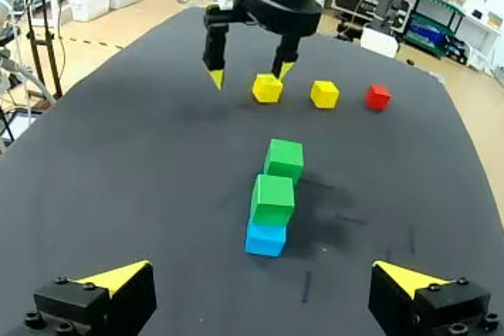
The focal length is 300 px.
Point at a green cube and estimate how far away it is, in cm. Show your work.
Pixel: (274, 193)
Opposite edges: (270, 224), (276, 176)
Apparent size = sqrt((276 - 270)**2 + (224 - 176)**2) = 48 px
Actual size ~ 3.9 cm
Depth = focal length * actual size / apparent size = 300 * 3.9 / 48 = 24.4 cm
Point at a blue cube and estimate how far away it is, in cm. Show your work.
Pixel: (266, 241)
Opposite edges: (246, 237), (284, 242)
Apparent size = sqrt((284 - 246)**2 + (242 - 237)**2) = 38 px
Actual size ~ 3.2 cm
Depth = focal length * actual size / apparent size = 300 * 3.2 / 38 = 25.3 cm
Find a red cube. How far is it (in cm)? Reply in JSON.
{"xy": [379, 97], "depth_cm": 46.7}
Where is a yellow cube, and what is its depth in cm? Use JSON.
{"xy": [325, 94], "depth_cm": 43.3}
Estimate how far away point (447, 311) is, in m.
0.062
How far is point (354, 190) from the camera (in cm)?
33.9
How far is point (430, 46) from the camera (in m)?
3.190
